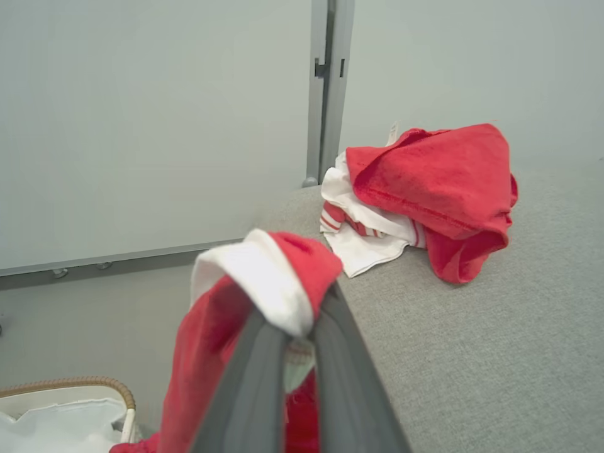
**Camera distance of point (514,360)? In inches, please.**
Roughly 8.9 inches from the viewpoint.

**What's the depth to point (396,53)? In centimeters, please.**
Estimated at 66.1 centimeters.

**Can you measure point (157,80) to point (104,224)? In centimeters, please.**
I'd say 35.0 centimeters.

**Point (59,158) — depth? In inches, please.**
About 23.3 inches from the camera.

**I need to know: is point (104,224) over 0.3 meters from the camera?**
yes

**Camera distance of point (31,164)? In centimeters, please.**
58.1 centimeters.

